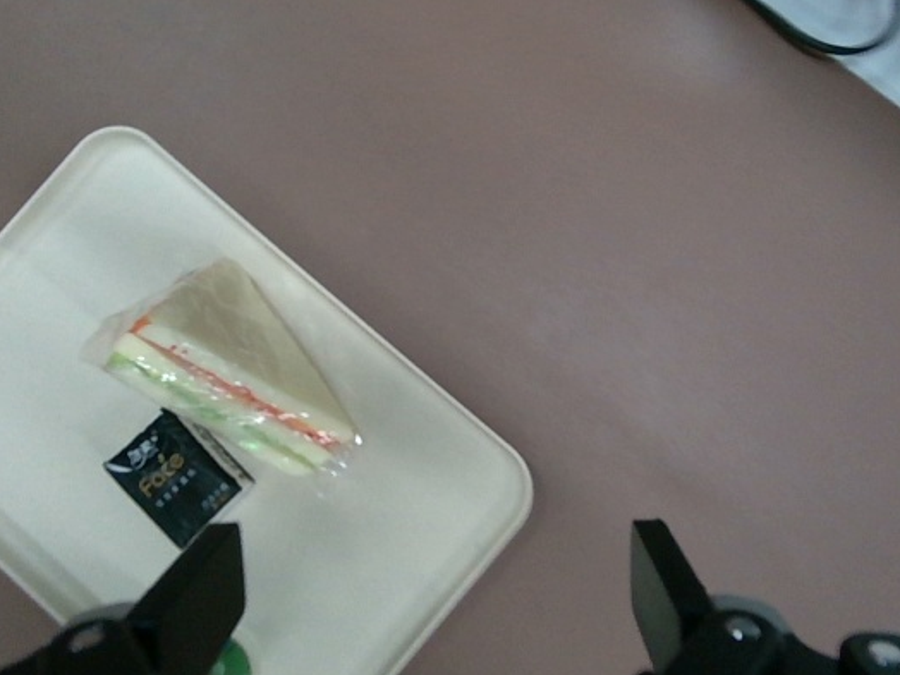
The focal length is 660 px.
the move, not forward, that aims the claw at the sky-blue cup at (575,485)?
sky-blue cup not visible
Do you have the tray in sight?
yes
